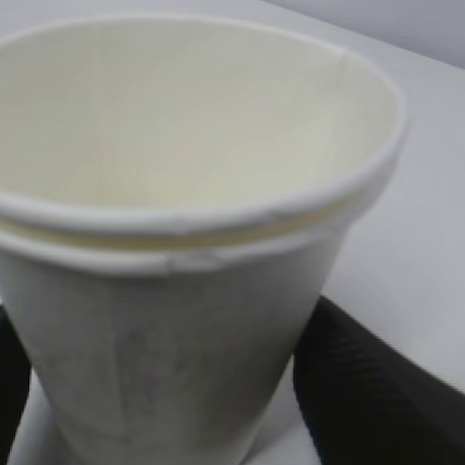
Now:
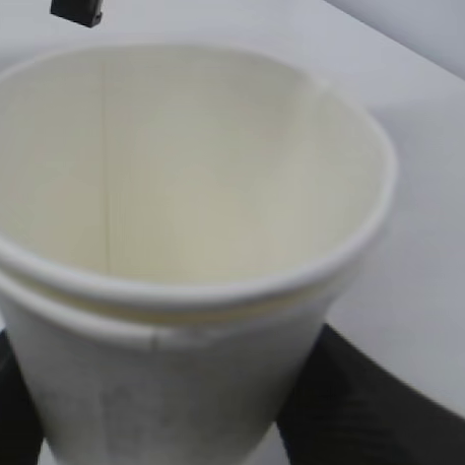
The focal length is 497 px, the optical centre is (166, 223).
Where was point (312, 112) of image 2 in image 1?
out of view
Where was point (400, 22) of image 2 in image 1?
out of view
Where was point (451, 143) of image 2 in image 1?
[180, 15]
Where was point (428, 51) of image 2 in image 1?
out of view
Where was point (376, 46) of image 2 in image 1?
out of view
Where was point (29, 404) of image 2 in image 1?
on the gripper
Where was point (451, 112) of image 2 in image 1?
out of view
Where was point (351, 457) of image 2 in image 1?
on the gripper
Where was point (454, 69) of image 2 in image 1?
out of view
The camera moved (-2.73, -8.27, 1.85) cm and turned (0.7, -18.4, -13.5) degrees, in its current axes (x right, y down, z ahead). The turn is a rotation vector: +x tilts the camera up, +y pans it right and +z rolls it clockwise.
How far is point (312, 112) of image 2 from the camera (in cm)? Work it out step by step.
Match in image 1: out of view, so can't triangulate
Depth ~ 9.4 cm
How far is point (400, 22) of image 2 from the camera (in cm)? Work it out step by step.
Match in image 1: out of view, so can't triangulate
Depth ~ 49.5 cm
